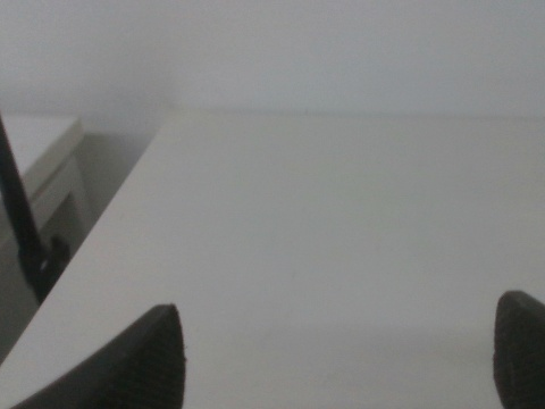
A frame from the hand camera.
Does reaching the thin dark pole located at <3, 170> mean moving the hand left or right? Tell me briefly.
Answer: Left, no doubt.
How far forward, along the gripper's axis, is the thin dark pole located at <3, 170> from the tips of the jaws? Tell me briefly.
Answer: About 0.312m along the axis.
